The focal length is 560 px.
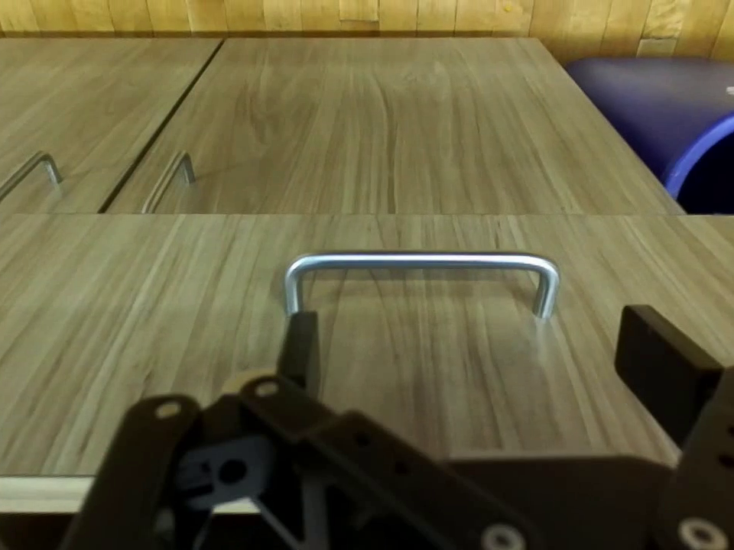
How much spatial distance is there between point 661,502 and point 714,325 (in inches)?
7.32

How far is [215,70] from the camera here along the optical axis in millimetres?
665

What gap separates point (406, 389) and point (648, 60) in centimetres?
82.7

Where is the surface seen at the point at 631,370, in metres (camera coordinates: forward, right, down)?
(0.154, 0.072, 0.026)

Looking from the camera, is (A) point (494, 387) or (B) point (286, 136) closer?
(A) point (494, 387)

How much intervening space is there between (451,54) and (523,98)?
0.538ft

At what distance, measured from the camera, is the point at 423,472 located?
8.5 centimetres

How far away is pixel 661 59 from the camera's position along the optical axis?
857mm

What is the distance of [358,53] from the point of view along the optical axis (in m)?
0.725

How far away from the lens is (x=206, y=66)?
2.244 feet

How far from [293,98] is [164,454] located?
0.552 meters

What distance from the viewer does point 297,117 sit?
1.848ft

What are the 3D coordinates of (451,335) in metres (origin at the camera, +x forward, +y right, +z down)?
(0.228, 0.034, 0.025)

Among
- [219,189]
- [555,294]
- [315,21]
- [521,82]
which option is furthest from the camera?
[315,21]

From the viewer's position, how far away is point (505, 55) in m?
0.726

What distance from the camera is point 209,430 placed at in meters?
0.111

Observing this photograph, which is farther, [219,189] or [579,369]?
[219,189]
